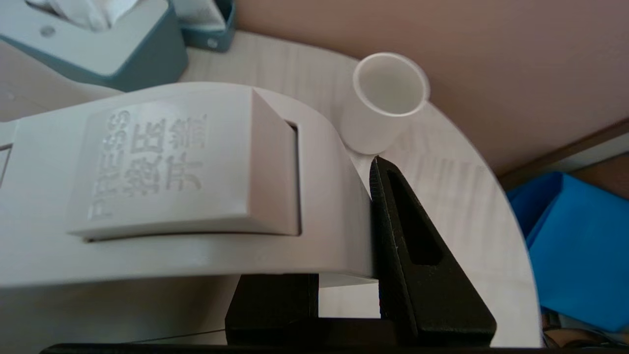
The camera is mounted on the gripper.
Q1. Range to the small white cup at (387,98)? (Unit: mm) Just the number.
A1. 342

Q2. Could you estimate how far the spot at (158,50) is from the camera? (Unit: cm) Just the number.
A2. 34

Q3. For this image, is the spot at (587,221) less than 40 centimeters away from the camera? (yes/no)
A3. No.

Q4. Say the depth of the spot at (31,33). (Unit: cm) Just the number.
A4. 30

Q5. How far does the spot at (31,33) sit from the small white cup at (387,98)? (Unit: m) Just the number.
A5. 0.36

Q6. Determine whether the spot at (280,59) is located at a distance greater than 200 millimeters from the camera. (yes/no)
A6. Yes.

